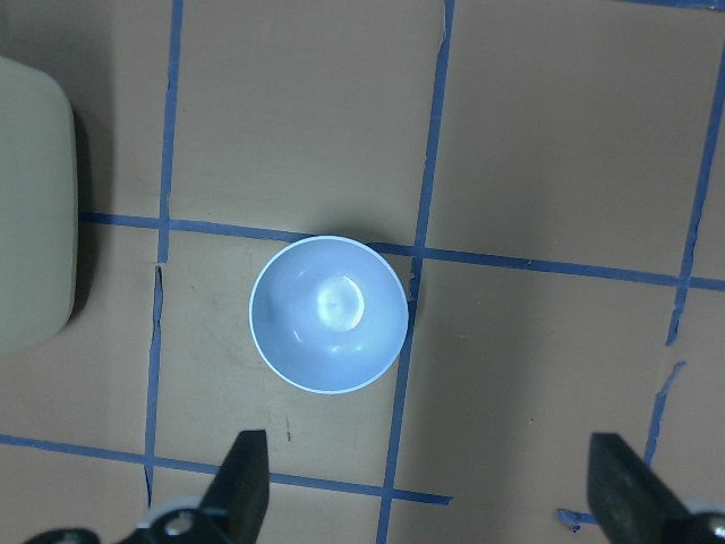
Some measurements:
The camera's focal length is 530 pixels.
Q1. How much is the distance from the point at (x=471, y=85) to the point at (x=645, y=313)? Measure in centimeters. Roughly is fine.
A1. around 26 centimeters

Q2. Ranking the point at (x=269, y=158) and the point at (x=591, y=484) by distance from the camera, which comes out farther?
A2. the point at (x=269, y=158)

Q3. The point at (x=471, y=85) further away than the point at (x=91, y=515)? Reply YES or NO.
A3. NO

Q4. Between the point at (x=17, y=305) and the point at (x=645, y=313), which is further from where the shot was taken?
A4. the point at (x=645, y=313)

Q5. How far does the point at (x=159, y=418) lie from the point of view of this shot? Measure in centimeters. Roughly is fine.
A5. around 55 centimeters

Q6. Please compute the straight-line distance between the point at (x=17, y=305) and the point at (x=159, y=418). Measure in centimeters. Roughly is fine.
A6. around 19 centimeters

